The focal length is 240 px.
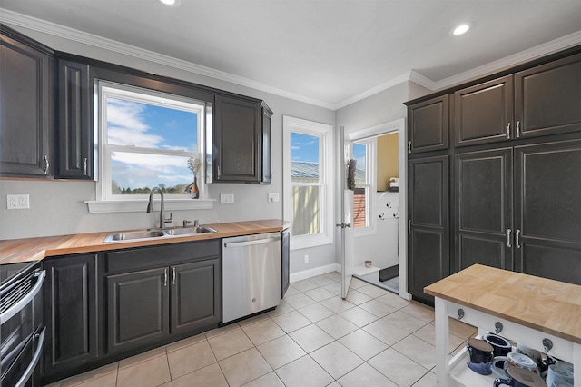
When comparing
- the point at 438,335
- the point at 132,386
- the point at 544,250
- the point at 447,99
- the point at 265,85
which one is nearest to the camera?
the point at 438,335

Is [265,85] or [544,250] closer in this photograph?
[544,250]

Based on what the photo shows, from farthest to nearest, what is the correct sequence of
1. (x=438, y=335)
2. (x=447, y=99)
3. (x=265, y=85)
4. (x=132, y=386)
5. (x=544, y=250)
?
(x=265, y=85), (x=447, y=99), (x=544, y=250), (x=132, y=386), (x=438, y=335)

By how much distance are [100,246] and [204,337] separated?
120cm

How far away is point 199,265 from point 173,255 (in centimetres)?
24

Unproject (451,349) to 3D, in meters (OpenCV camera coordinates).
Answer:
(1.34, 1.30, 2.00)

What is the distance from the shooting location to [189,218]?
2.73 meters

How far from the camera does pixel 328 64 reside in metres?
2.76

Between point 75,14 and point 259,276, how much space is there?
110 inches

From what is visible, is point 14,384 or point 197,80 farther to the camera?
point 197,80

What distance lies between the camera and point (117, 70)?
6.94 ft

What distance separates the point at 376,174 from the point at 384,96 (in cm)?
145

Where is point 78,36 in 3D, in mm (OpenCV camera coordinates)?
(-1922, -1420, 2178)

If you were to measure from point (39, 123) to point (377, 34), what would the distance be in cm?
285

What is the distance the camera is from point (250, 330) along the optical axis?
2.34m

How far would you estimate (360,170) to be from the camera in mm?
4223

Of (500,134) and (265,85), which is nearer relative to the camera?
(500,134)

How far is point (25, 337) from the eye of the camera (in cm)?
137

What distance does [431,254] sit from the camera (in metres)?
2.67

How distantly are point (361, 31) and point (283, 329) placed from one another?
9.52 ft

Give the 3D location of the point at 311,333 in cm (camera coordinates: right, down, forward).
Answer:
(20, 133, 228)

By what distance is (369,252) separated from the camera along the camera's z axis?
167 inches

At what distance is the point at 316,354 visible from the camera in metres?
1.98
